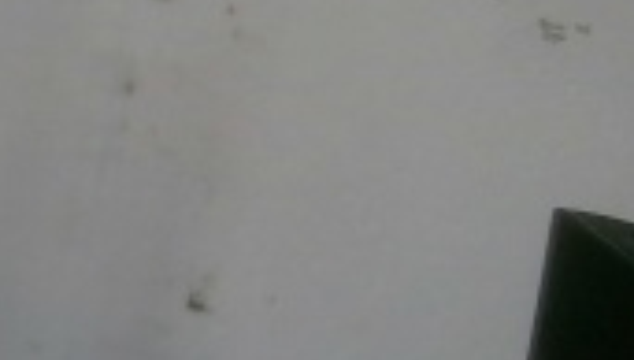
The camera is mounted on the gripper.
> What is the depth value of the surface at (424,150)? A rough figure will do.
Approximately 11 inches
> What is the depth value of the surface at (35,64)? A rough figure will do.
Approximately 10 inches
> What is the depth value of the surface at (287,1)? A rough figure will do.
Approximately 11 inches
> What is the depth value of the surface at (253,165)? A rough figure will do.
Approximately 11 inches
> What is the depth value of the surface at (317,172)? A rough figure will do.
Approximately 11 inches
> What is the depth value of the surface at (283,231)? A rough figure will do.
Approximately 11 inches
